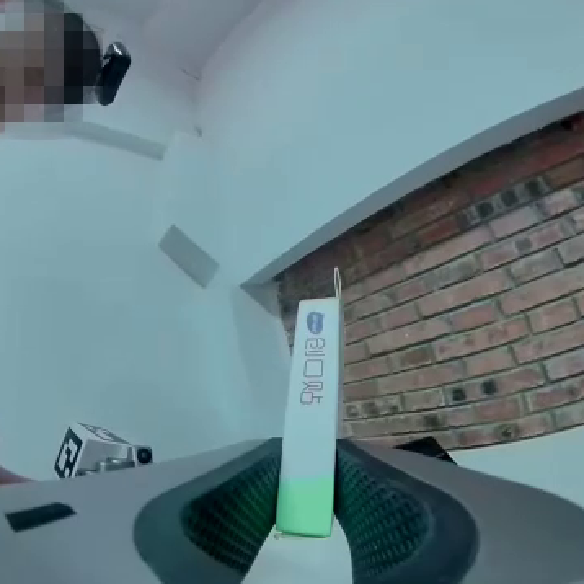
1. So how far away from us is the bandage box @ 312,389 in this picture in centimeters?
11.0 cm
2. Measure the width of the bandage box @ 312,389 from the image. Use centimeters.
2.3 cm
